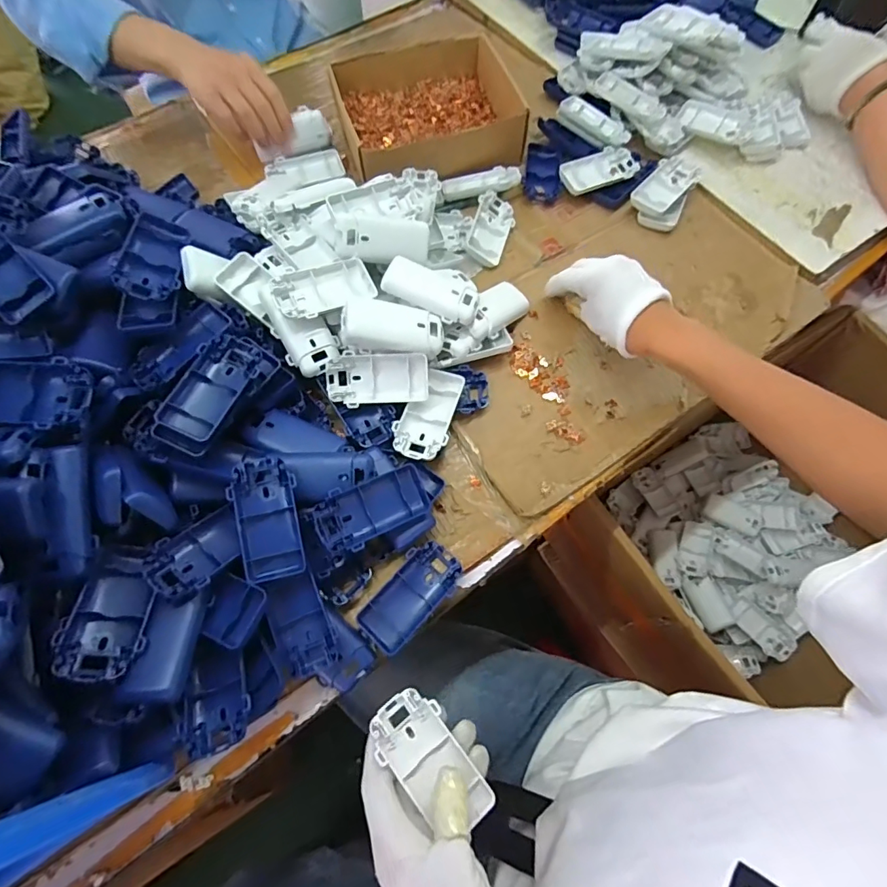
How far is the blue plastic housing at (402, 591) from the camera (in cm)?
42.3
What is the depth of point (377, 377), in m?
0.457
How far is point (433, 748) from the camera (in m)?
0.335
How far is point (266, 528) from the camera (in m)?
0.384
